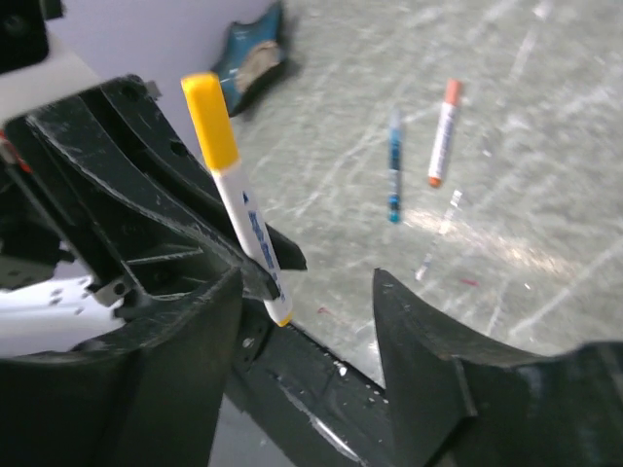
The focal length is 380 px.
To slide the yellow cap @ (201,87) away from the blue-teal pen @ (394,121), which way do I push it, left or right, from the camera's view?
Left
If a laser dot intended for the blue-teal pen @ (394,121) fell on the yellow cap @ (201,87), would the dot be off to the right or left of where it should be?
Left
